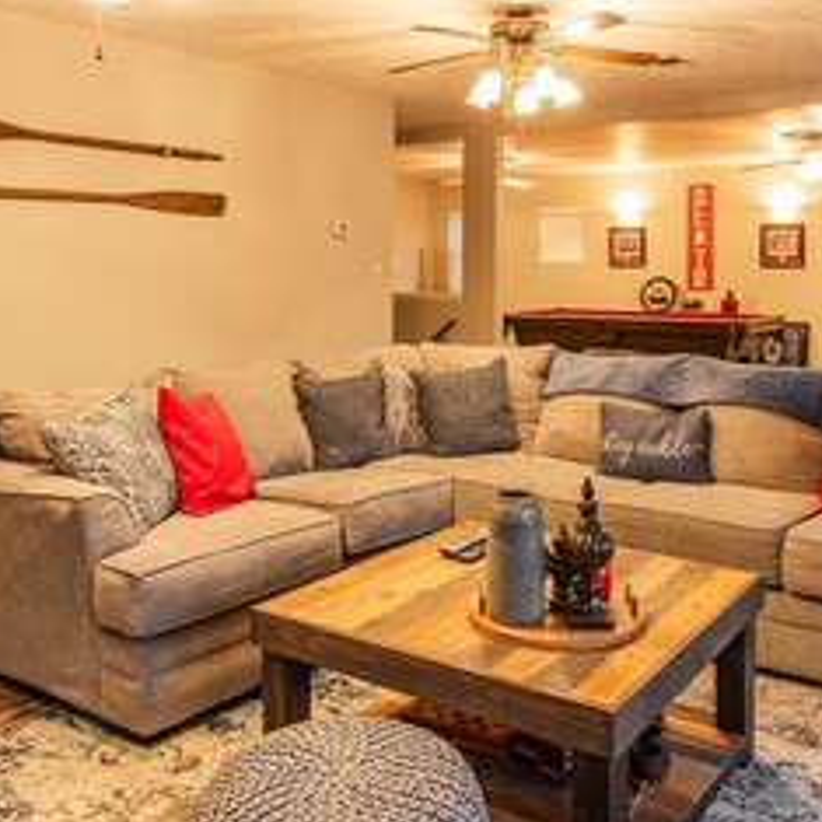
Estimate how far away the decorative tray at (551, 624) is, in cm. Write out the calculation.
Edge pixels: (476, 629), (646, 616)
Actual span ≈ 37.5 cm
Apparent span = √((646 - 476)² + (629 - 616)²) = 170 px
Focal length ≈ 940 px
Depth = focal length × actual span / apparent span = 940 × 37.5 / 170 = 207.4 cm
